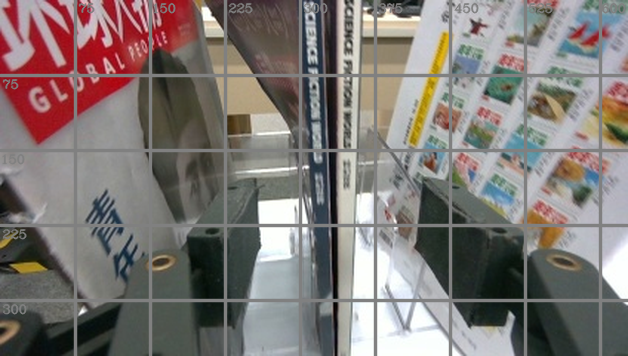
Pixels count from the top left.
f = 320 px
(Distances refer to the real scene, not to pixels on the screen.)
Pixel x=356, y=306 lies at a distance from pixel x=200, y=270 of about 24.3 centimetres.
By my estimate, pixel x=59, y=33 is 9.2 centimetres from the camera.
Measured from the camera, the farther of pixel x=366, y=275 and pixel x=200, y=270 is pixel x=366, y=275.
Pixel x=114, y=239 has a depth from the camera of 10.8 centimetres.
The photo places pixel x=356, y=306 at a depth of 28.5 centimetres.
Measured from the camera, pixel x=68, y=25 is 9.6 centimetres away.
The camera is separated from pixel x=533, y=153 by 19.5 centimetres.
